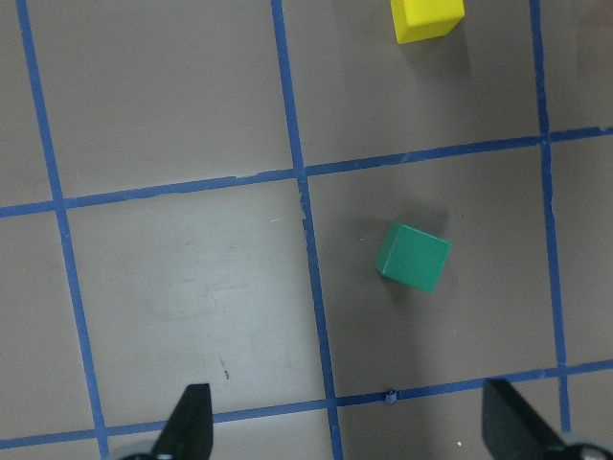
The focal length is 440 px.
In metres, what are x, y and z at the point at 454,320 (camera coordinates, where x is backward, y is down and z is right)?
(-0.451, 0.093, 0.146)

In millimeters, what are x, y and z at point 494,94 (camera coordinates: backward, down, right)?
(-428, -130, 178)

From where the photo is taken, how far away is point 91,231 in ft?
1.439

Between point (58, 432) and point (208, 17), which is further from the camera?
point (58, 432)

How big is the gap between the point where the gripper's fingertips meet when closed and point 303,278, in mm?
286

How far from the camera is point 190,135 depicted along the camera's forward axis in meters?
0.430

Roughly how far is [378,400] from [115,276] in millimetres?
296

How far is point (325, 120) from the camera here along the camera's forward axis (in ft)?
1.409

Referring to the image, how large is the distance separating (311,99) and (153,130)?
0.512ft

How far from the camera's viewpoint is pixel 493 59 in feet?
1.393

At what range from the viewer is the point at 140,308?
1.467ft

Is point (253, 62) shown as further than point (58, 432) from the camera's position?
No

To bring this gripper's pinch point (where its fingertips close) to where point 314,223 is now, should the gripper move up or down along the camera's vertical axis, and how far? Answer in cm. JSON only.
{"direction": "up", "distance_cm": 6.4}

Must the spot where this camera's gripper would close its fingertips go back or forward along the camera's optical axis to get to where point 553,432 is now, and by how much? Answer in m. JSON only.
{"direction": "back", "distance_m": 0.048}

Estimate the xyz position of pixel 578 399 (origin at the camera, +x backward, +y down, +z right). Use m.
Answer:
(-0.461, 0.178, 0.280)

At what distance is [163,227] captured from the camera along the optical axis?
0.439 metres

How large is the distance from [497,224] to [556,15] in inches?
8.11

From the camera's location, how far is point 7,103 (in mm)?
425

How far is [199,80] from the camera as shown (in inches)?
16.70

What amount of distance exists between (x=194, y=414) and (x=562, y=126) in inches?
17.36

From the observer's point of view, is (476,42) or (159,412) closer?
(476,42)

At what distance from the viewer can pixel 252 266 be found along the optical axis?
44.4 centimetres

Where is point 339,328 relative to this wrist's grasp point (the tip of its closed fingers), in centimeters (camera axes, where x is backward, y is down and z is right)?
(-29.1, 4.2, 1.7)

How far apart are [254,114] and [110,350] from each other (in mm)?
279

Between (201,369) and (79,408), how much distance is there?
0.135 m
